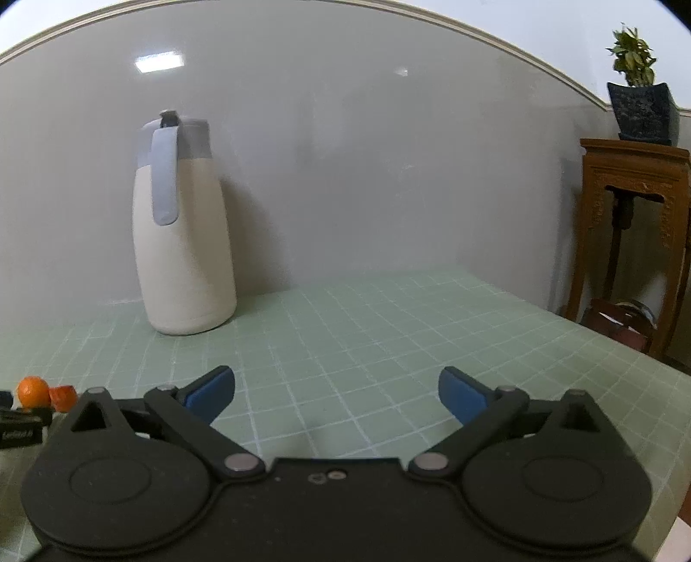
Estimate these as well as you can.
Give the depth of the spot at pixel (295, 170) relative to the camera.

About 476mm.

closer to camera: the spot at pixel (447, 391) or the spot at pixel (412, 205)?

The spot at pixel (447, 391).

Is it the spot at pixel (505, 245) or the spot at pixel (343, 311) that's farther from the camera?

The spot at pixel (505, 245).

Pick the farther one: the spot at pixel (96, 384) or the spot at pixel (362, 136).

The spot at pixel (362, 136).

